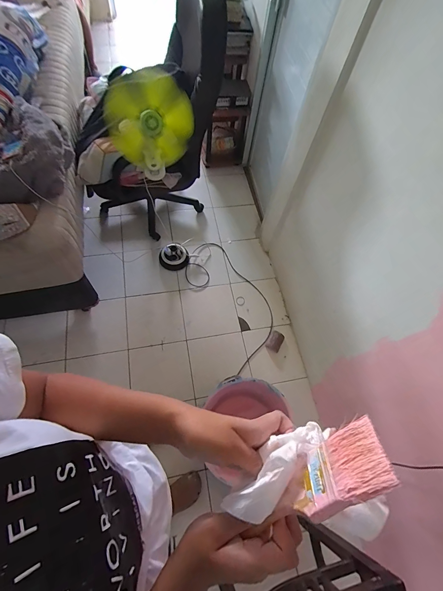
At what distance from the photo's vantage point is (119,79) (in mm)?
1259

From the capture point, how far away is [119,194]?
152.2 centimetres

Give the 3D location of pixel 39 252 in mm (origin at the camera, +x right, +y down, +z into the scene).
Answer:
(-677, -160, 1070)

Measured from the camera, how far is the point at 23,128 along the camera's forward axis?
1.03 meters

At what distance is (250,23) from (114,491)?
2.42m

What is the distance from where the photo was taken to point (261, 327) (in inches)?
64.06

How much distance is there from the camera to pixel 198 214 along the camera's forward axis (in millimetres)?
1954

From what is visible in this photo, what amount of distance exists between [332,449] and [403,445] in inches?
31.06

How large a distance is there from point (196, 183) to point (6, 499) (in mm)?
1854

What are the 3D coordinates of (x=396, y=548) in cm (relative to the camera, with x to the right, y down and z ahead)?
(70.7, 102.0, 115.9)

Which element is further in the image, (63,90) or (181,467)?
(63,90)

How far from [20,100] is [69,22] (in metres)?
0.98

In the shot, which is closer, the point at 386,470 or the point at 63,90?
the point at 386,470

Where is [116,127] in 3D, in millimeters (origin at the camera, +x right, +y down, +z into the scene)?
(-460, -738, 1262)

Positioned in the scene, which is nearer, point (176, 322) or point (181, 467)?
point (181, 467)

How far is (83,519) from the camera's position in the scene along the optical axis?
9.97 inches

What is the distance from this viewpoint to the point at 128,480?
37.5 cm

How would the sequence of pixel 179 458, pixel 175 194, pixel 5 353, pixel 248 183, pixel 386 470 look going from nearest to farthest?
pixel 386 470, pixel 5 353, pixel 179 458, pixel 175 194, pixel 248 183

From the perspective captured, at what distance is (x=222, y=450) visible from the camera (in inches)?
11.89

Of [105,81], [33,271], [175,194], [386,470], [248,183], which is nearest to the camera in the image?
[386,470]

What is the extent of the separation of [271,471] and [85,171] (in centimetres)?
144.6

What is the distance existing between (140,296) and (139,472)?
132.7cm

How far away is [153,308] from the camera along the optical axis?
1644 millimetres
